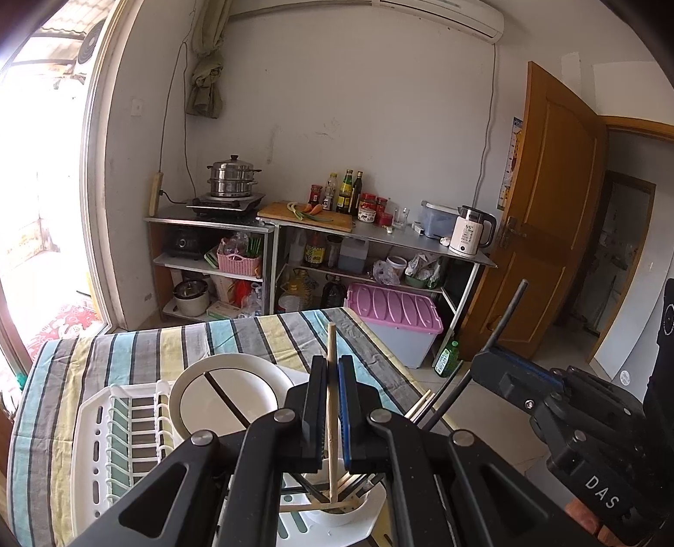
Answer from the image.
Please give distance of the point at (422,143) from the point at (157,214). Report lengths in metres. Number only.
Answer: 1.55
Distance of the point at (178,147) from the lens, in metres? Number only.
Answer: 1.21
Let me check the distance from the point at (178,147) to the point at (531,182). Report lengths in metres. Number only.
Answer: 1.96
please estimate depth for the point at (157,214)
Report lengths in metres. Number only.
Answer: 1.16
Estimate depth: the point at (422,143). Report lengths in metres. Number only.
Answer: 1.39
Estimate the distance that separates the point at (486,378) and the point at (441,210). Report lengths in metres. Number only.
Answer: 1.37
